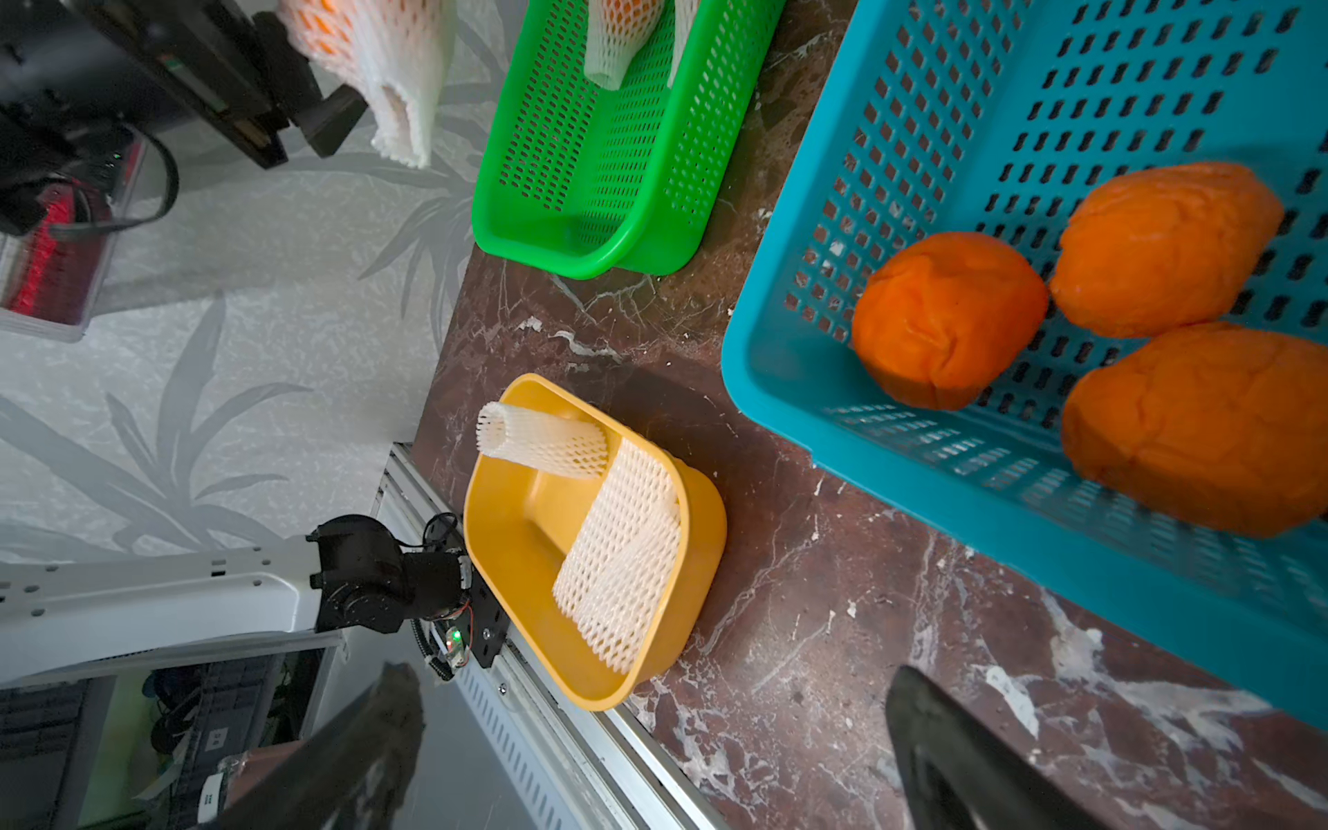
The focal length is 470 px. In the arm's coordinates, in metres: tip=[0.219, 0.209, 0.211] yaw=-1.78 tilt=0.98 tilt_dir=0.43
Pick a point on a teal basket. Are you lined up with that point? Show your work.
Teal basket: pixel (989, 105)
Where the gripper would land if it went straight down: (912, 608)
Offset right in the picture ≈ 0.070 m
Offset up in the picture ≈ 0.238 m
Picture right, in the arm's axes = (cos(yaw), sin(yaw)) = (cos(-1.78), sin(-1.78)) = (-0.208, -0.978)
Picture up, in the arm's axes = (-sin(yaw), cos(yaw)) = (0.978, -0.208)
Move = offset right * picture right + offset up * picture up = 0.070 * (-0.208, -0.978) + 0.238 * (0.978, -0.208) = (0.218, -0.118) m
New position = tip + move = (0.219, 0.209) + (0.218, -0.118) = (0.437, 0.091) m
Length of the move = sqrt(0.218^2 + (-0.118)^2) = 0.248 m
Lined up (within 0.02 m)? 0.248 >= 0.02, so no
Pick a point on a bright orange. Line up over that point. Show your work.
Bright orange: pixel (952, 306)
Where the gripper would land if it went straight down: (912, 608)
Offset right in the picture ≈ 0.046 m
Offset up in the picture ≈ 0.115 m
Picture right, in the arm's axes = (cos(yaw), sin(yaw)) = (cos(-1.78), sin(-1.78)) = (-0.208, -0.978)
Picture up, in the arm's axes = (-sin(yaw), cos(yaw)) = (0.978, -0.208)
Move = offset right * picture right + offset up * picture up = 0.046 * (-0.208, -0.978) + 0.115 * (0.978, -0.208) = (0.103, -0.069) m
New position = tip + move = (0.219, 0.209) + (0.103, -0.069) = (0.322, 0.140) m
Length of the move = sqrt(0.103^2 + (-0.069)^2) = 0.124 m
Lined up before moving (within 0.02 m)? 0.124 >= 0.02, so no
